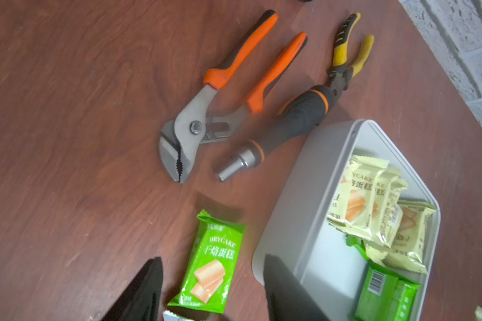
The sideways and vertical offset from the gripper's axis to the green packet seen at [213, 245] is 2 millimetres left and 57 millimetres down.
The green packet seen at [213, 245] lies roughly 79 millimetres from the fingertips.
